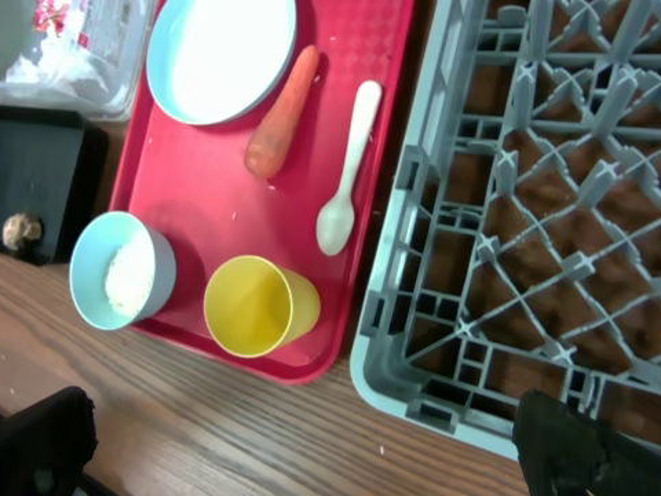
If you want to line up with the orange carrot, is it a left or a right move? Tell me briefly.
That's left.

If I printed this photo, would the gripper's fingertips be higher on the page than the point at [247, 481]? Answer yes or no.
Yes.

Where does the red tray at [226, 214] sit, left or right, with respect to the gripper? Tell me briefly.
Hmm, left.

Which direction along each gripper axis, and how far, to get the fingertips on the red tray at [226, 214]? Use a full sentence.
Shift 7.9 centimetres to the left, 8.6 centimetres down and 35.3 centimetres forward.

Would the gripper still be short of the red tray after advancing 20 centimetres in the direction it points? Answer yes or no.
yes

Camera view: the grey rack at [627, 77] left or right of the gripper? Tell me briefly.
My answer: right.

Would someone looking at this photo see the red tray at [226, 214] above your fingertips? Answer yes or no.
Yes.

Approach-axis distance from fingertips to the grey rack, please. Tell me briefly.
About 18.8 centimetres along the axis.

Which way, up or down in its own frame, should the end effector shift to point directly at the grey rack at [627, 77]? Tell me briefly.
You'd move up.

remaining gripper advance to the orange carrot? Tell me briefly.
33.8 centimetres from the fingertips.

